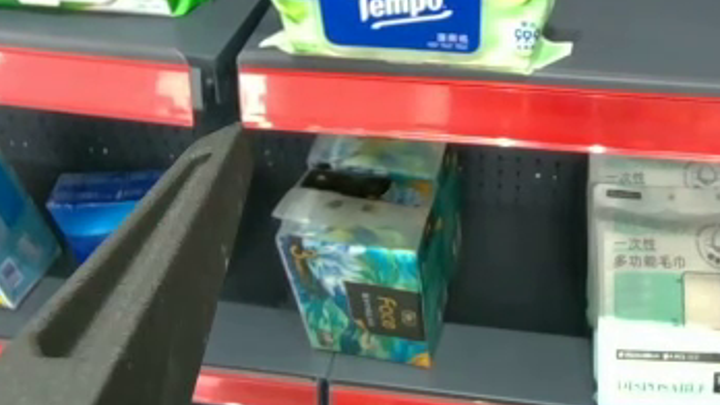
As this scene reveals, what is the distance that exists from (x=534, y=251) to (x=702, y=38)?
40.8 cm

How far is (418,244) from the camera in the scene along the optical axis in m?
0.596

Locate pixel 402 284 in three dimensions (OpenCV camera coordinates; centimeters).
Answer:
(4.1, 7.3, 61.6)

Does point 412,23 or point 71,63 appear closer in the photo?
point 412,23

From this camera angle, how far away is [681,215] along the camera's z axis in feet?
2.215

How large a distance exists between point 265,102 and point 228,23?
2.75 inches

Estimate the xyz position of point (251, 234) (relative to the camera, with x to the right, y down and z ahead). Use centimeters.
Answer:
(-12.4, 3.9, 85.6)

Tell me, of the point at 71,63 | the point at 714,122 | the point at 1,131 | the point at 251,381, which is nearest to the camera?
the point at 714,122

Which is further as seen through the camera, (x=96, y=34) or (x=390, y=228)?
(x=390, y=228)

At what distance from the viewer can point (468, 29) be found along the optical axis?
15.46 inches

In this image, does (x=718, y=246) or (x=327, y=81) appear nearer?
(x=327, y=81)

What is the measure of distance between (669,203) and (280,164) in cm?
44.4

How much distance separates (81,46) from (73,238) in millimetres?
330

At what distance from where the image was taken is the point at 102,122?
86.8 centimetres

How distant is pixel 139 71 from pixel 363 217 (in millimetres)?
225

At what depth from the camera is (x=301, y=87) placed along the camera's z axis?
0.439m

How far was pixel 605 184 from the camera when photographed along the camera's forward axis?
70.7 centimetres

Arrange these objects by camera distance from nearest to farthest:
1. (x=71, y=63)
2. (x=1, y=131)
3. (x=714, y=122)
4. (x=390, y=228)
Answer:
(x=714, y=122), (x=71, y=63), (x=390, y=228), (x=1, y=131)

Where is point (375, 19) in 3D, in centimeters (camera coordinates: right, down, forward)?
(1.1, -10.6, 40.0)

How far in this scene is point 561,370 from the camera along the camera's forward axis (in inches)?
26.98

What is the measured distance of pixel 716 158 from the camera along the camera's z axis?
1.269ft

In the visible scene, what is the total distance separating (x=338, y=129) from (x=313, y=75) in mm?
37

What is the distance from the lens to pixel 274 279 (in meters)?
0.810
